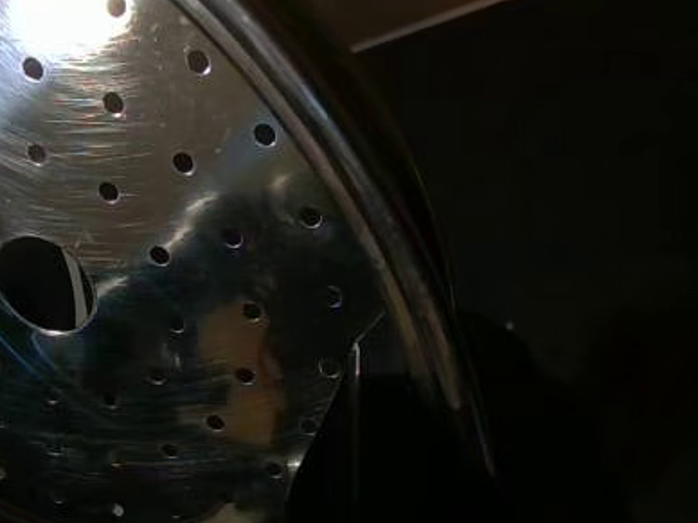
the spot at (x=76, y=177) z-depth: 15 centimetres.
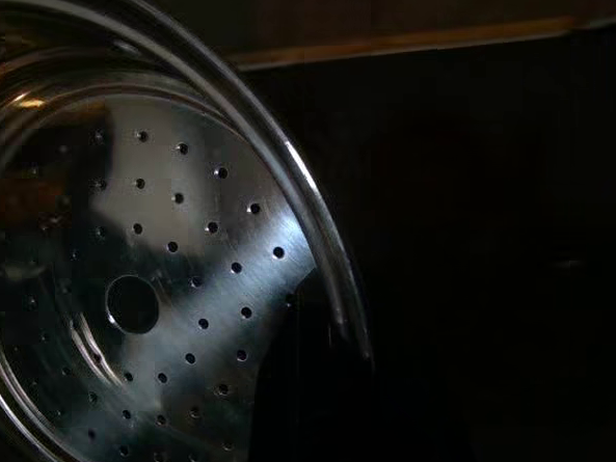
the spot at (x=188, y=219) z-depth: 16 centimetres.
